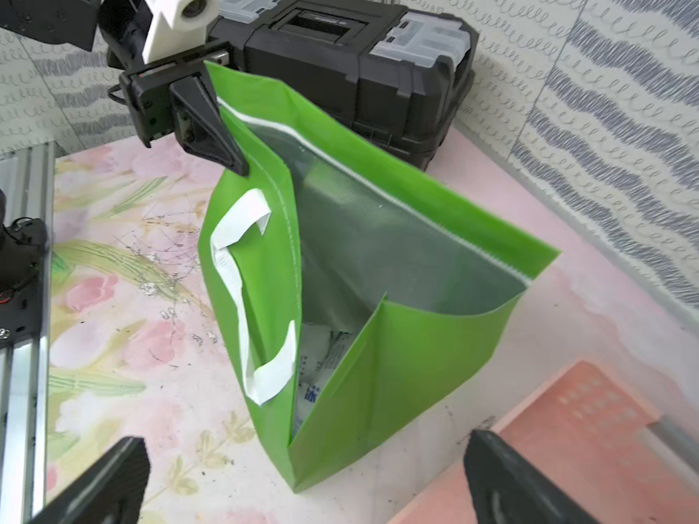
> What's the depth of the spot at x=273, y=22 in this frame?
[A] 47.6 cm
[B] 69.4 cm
A
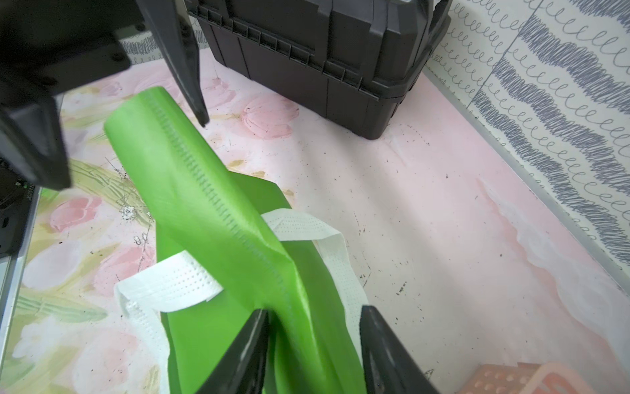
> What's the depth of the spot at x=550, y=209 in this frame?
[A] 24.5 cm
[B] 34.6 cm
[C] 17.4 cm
B
